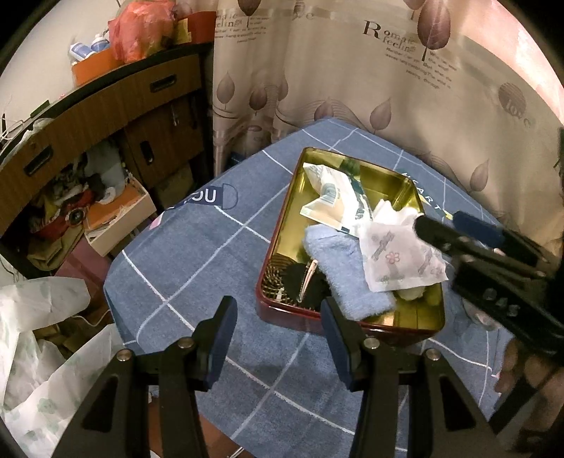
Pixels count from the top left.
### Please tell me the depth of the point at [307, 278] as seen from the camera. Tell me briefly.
Close to 0.189 m.

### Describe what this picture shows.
A tray holding cloths, a packet and other small items sits on a blue-grey covered surface with pale lines, with black gripper parts in the foreground and a cluttered wooden cabinet to the left.

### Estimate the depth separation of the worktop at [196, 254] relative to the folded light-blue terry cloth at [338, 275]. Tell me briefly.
0.035 m.

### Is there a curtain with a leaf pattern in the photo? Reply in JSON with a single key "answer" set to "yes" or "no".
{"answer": "yes"}

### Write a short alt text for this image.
Black grippers near a tray of assorted household items on a covered table.

